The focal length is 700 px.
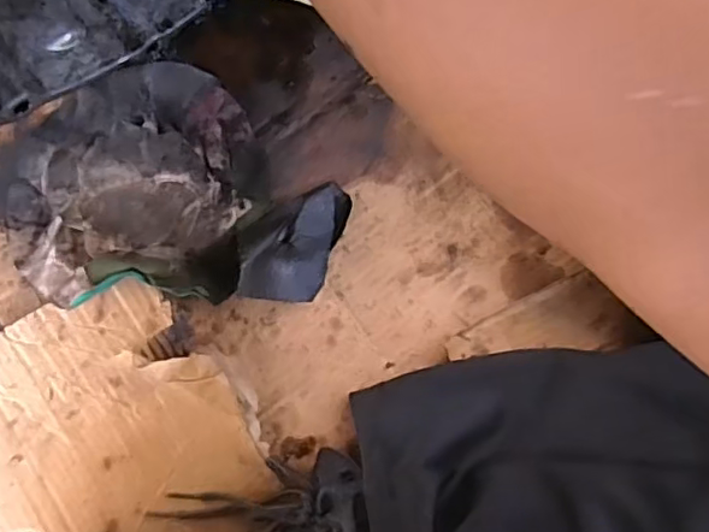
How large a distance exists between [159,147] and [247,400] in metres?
0.171

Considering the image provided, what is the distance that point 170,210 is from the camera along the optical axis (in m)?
0.434

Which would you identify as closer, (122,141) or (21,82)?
(21,82)

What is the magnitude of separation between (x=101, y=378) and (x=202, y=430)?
72mm

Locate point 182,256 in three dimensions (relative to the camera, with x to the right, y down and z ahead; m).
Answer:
(-0.110, -0.006, 0.431)

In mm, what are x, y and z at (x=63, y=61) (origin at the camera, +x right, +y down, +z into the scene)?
(-178, -124, 403)

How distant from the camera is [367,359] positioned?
460 millimetres

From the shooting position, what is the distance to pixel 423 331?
1.514ft

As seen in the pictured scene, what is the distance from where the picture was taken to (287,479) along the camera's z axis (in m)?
0.445

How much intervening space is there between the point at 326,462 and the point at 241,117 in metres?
0.224

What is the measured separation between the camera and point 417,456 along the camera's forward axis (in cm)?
40.5

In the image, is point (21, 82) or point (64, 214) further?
point (64, 214)

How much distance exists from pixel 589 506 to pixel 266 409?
19.9 centimetres

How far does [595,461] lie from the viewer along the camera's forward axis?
0.371m

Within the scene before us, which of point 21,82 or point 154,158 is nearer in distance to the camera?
point 21,82

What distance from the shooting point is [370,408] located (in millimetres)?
438

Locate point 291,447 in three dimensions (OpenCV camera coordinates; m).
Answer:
(-0.043, 0.117, 0.455)

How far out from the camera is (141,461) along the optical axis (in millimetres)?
439

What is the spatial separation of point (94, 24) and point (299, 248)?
0.627ft

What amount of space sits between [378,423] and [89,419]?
18.2 cm

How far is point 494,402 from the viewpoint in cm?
43.1
